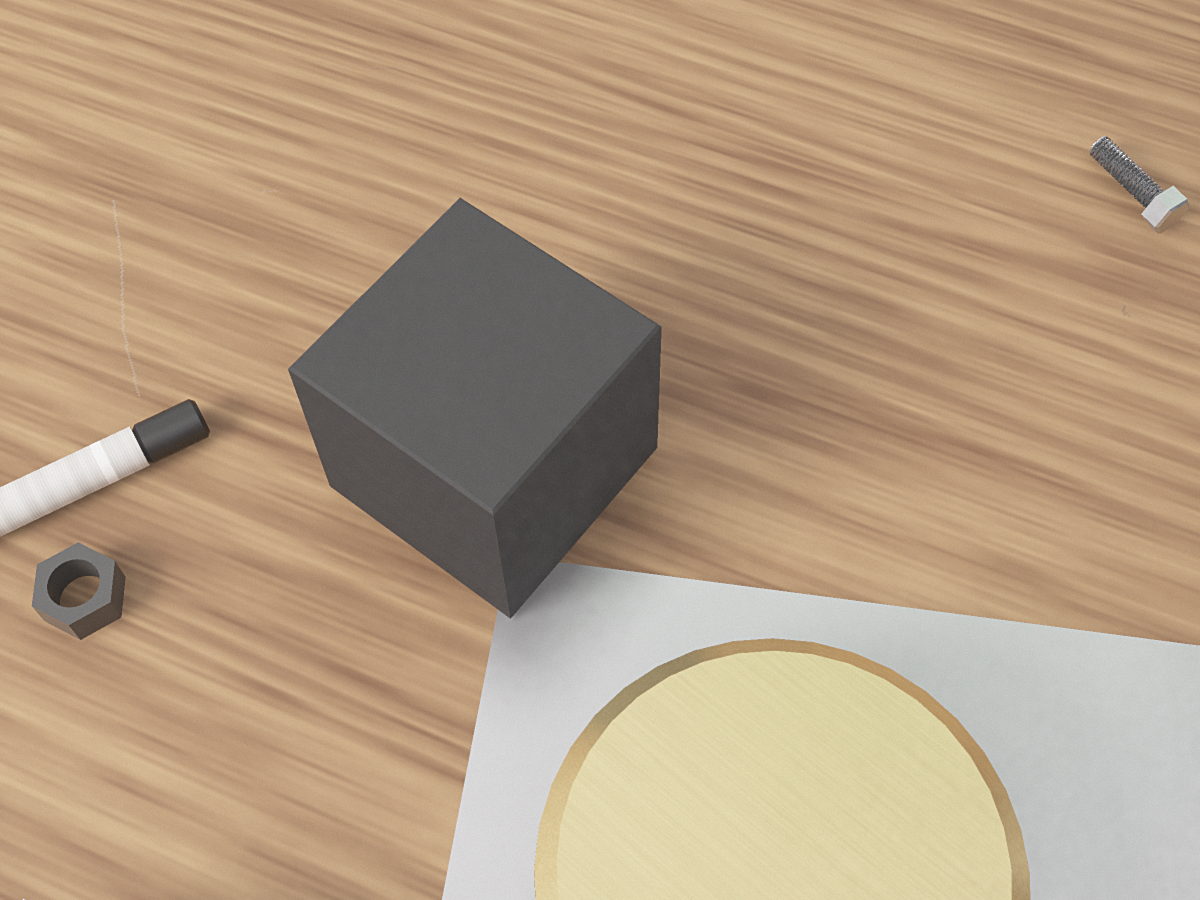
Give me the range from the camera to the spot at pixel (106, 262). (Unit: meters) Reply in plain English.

0.379 m or so.

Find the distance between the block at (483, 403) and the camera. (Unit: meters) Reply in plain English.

I'd estimate 0.300 m.

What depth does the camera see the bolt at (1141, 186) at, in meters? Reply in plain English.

Roughly 0.377 m.

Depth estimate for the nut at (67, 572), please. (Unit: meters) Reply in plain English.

0.337 m or so.

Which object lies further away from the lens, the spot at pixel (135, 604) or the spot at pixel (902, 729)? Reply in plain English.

My answer is the spot at pixel (135, 604).

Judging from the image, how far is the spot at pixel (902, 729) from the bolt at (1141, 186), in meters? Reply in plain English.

Close to 0.161 m.

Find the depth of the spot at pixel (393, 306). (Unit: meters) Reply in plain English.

It's roughly 0.310 m from the lens.

